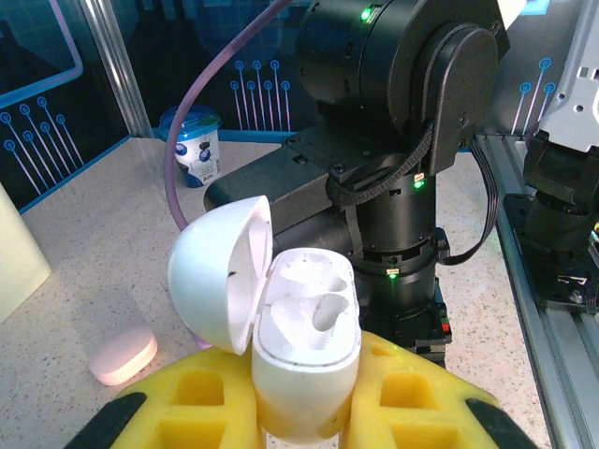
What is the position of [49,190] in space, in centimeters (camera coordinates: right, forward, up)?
(-46.0, 66.3, 6.2)

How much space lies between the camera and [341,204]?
16.2cm

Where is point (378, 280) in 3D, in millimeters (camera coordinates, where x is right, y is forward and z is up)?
(48, 219, -34)

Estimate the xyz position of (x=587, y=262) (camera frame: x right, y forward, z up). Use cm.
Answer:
(31.2, 39.0, -4.2)

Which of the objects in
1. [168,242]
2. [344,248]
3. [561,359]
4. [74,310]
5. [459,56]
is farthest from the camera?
[168,242]

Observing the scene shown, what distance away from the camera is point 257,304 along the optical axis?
0.236ft

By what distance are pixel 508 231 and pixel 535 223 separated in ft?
0.163

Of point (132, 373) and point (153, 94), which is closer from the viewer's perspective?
point (132, 373)

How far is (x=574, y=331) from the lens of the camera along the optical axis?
33.7 centimetres

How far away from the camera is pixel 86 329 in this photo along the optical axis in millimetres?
383

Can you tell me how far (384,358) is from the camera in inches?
2.83

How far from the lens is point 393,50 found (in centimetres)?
13.0

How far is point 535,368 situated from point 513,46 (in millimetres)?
509

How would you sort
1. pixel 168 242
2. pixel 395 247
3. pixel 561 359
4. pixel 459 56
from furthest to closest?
pixel 168 242
pixel 561 359
pixel 395 247
pixel 459 56

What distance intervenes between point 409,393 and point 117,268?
463 millimetres

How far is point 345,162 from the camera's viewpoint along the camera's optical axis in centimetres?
16.2

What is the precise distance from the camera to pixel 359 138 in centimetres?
17.7

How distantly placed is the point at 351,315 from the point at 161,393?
0.036m

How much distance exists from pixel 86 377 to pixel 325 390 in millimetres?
363

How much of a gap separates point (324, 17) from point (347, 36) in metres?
0.022

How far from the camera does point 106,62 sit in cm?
74.8

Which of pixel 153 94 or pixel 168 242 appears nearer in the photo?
pixel 168 242

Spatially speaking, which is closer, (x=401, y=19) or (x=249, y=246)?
(x=249, y=246)
